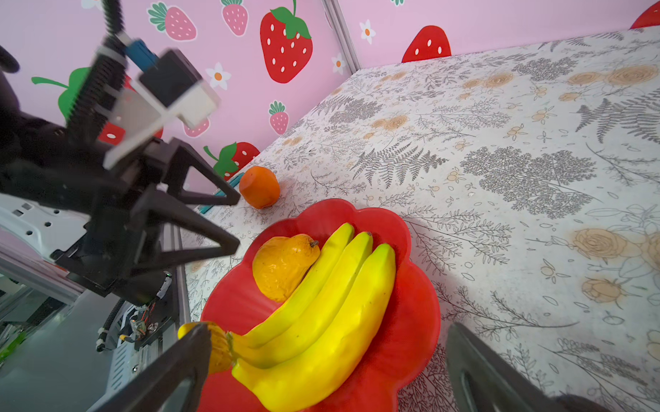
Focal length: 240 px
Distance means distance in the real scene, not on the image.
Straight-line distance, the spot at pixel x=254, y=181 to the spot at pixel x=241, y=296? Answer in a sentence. I get 0.208m.
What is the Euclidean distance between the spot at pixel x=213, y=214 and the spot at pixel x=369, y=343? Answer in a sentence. I get 0.491m.
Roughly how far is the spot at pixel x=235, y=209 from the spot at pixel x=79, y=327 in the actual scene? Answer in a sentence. I get 0.393m.
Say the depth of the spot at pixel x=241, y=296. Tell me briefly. Roughly 0.294m from the viewpoint.
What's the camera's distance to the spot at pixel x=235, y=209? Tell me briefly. About 0.537m from the camera.
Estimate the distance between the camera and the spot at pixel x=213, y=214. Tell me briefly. Maybe 0.572m.
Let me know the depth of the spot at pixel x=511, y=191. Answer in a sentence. I'd say 0.257m.
